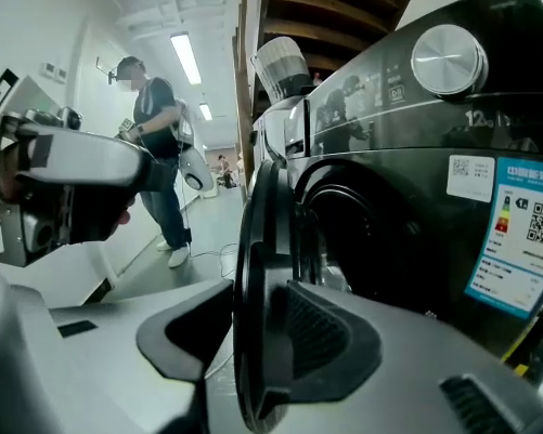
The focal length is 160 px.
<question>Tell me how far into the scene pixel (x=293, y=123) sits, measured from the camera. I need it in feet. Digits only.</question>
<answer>1.3</answer>
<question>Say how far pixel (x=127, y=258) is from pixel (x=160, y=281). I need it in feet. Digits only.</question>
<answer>1.9</answer>
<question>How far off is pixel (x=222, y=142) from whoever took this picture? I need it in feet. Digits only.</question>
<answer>13.8</answer>
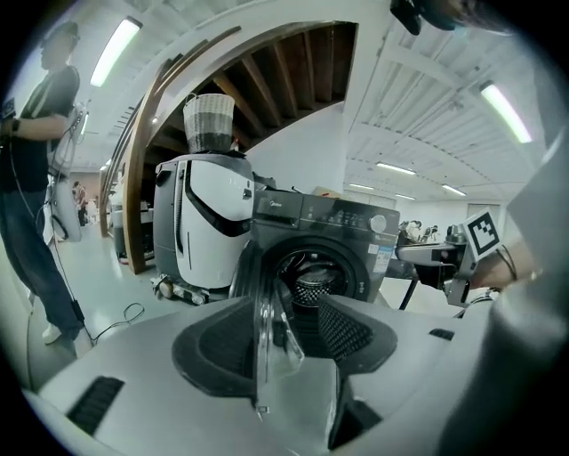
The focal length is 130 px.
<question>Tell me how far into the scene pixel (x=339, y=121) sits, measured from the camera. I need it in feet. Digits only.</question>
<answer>5.2</answer>
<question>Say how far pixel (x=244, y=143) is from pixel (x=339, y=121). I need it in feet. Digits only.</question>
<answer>4.7</answer>
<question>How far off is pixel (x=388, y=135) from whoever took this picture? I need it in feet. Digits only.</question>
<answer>6.5</answer>
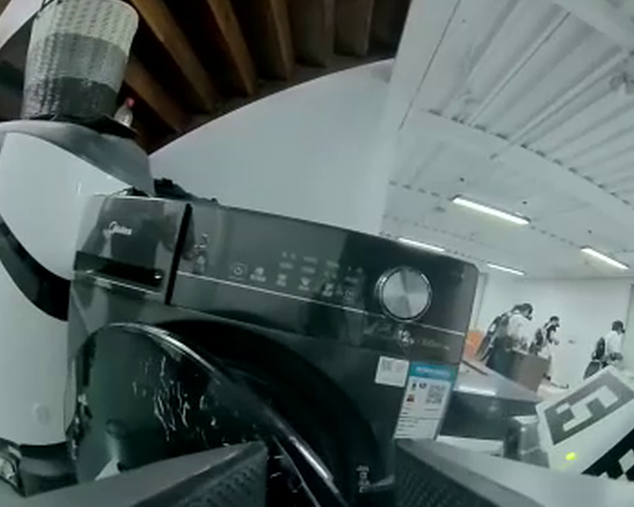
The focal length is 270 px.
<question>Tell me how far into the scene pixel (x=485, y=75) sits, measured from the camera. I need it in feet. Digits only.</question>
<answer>5.9</answer>
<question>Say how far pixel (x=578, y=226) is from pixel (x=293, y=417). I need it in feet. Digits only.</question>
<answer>16.9</answer>
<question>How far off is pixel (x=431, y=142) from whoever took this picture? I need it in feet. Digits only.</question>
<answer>9.5</answer>
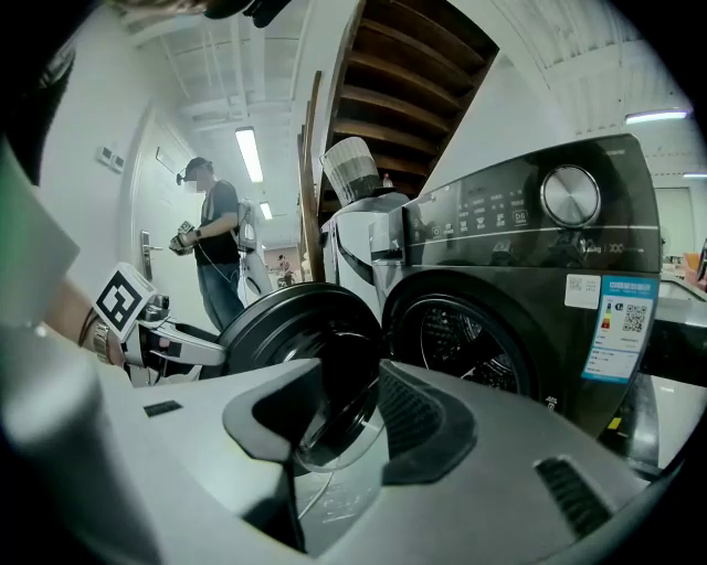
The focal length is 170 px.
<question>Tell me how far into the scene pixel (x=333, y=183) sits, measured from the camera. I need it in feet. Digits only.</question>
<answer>3.6</answer>
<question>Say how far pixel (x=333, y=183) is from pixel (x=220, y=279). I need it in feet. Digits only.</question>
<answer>3.4</answer>
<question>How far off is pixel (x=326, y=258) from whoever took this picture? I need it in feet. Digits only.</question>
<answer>3.9</answer>
